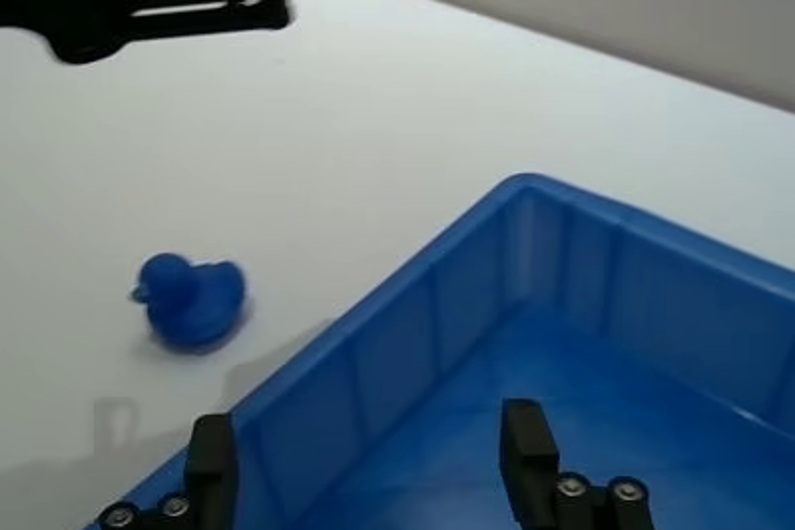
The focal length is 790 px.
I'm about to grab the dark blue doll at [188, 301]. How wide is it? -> Looks like 53 millimeters.
